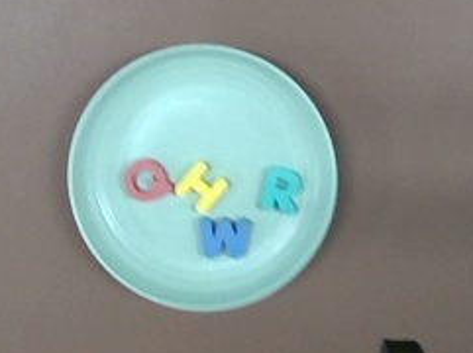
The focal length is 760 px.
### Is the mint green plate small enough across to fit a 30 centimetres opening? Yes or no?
Yes.

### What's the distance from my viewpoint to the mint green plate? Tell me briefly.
It's roughly 58.4 centimetres from the lens.

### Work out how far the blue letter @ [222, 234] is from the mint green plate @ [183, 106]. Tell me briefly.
approx 10.2 centimetres

